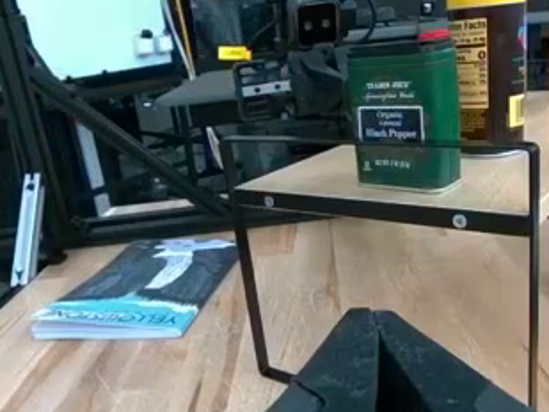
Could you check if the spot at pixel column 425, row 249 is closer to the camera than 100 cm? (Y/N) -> Y
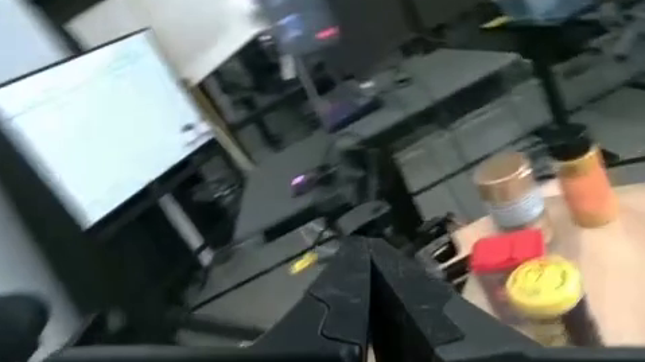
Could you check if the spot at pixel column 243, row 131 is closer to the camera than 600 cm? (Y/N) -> Y
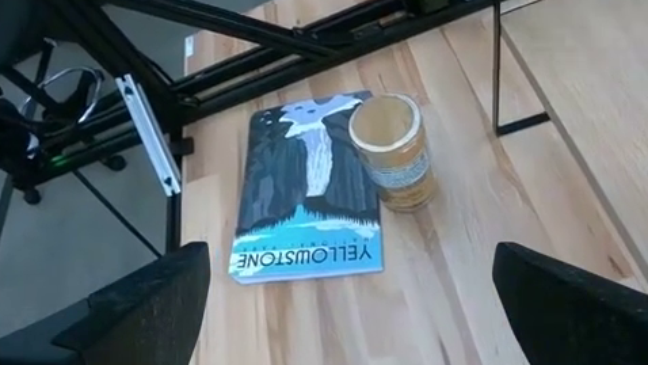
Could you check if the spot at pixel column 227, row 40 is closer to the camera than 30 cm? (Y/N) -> N
